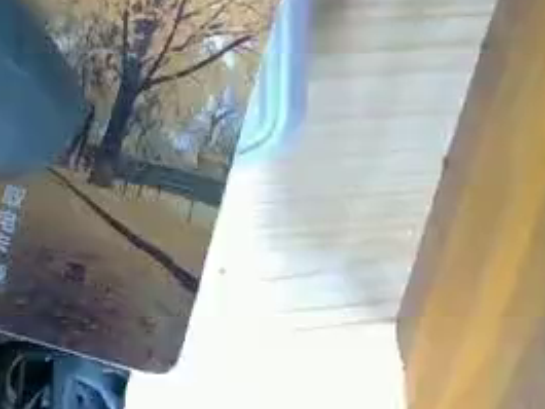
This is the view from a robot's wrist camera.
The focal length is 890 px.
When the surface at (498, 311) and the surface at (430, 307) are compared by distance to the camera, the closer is the surface at (498, 311).
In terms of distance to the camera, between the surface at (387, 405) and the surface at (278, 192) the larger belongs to the surface at (387, 405).
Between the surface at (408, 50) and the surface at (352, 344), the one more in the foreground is the surface at (408, 50).
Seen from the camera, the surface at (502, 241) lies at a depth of 196 mm.
